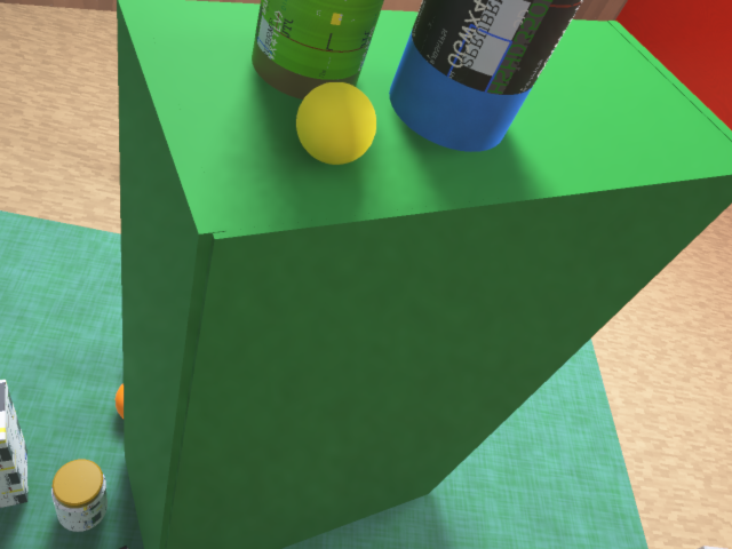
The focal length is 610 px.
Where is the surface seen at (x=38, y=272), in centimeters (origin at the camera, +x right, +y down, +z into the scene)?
(-53.5, -0.3, 99.2)

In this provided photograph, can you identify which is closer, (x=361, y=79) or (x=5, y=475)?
(x=361, y=79)

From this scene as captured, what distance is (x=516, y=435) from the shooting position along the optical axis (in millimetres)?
1067

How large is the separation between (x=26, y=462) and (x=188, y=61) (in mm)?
692

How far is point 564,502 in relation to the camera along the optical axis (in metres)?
1.012

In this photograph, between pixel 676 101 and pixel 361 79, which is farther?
pixel 676 101

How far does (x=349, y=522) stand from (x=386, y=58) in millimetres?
692

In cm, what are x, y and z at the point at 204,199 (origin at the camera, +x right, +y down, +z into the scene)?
(-7.3, -3.4, 27.5)

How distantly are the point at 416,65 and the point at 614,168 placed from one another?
0.149 metres

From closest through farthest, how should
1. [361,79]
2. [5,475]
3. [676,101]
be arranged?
1. [361,79]
2. [676,101]
3. [5,475]

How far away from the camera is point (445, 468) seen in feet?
2.778

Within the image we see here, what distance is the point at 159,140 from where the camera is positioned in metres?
0.306

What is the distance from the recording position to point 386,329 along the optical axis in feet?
1.337

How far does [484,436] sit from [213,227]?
0.605 m

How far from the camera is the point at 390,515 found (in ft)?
2.997

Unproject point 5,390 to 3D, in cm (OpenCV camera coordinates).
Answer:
(-39.8, 12.8, 66.9)

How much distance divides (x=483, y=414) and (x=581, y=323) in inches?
7.12

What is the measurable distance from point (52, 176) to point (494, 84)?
7.542 ft

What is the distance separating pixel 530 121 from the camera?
15.70 inches

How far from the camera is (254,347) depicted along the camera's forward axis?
35.4 cm

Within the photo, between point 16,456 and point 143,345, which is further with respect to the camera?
point 16,456

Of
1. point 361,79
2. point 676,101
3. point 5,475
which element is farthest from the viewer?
point 5,475

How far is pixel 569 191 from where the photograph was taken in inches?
14.26
